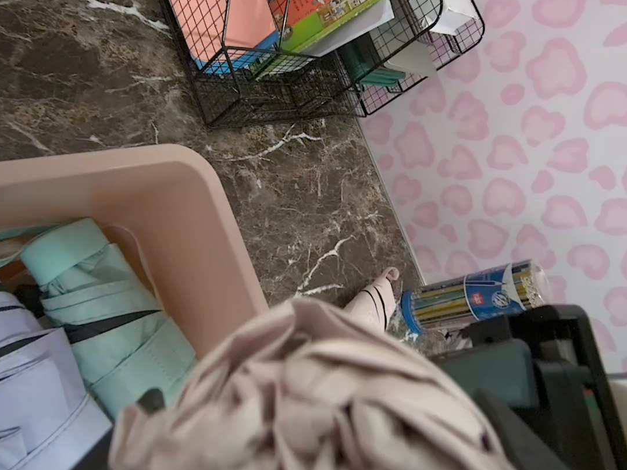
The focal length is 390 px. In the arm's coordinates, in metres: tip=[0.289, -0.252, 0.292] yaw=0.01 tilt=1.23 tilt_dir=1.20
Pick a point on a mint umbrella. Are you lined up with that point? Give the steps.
Mint umbrella: pixel (109, 321)
Spot straight below the gripper: (60, 440)
Error right in the picture: about 0.008 m
Error up in the picture: about 0.057 m
Picture right, in the arm's axes = (cos(yaw), sin(yaw)) = (cos(0.01), sin(0.01)) = (1.000, 0.010)
Picture up, in the arm's axes = (-sin(yaw), cos(yaw)) = (-0.010, 1.000)
Move = error right * picture right + error up * picture up = 0.008 * (1.000, 0.010) + 0.057 * (-0.010, 1.000) = (0.007, 0.057) m
Target = tip + move = (0.289, -0.252) + (0.007, 0.057) = (0.296, -0.195) m
Distance to move = sqrt(0.007^2 + 0.057^2) = 0.057 m
Lined up (within 0.02 m)? 0.057 >= 0.02, so no
